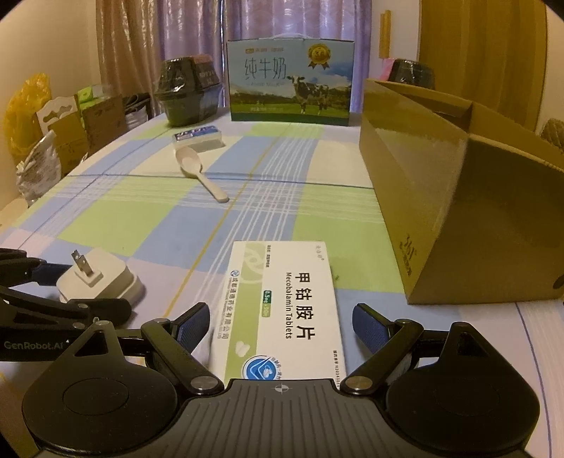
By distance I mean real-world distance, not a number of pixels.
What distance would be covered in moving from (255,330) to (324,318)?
35 mm

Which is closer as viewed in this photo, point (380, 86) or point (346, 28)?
point (380, 86)

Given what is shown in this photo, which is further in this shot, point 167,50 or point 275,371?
point 167,50

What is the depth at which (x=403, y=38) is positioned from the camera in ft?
1.969

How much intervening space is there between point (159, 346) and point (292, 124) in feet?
1.865

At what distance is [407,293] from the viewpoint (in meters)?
0.186

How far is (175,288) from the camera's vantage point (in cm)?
19.9

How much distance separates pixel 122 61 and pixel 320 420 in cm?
214.7

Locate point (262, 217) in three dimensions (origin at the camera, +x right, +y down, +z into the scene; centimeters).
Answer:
(-2.0, -2.7, 27.7)

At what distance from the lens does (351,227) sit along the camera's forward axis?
0.262 meters

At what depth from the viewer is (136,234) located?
0.837 feet

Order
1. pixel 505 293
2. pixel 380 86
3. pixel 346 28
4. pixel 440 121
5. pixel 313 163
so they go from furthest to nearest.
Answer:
pixel 346 28 → pixel 313 163 → pixel 380 86 → pixel 505 293 → pixel 440 121

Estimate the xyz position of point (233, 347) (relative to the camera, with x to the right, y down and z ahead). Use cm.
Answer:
(-2.2, 4.8, 11.5)

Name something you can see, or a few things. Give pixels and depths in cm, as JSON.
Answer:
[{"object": "white-and-green cardboard tablet box", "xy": [284, 310], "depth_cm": 13.1}]

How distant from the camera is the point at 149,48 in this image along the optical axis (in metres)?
1.176

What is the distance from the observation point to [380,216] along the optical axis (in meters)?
0.277

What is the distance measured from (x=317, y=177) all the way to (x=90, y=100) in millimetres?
1485

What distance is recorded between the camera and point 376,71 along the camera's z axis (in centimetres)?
101.1
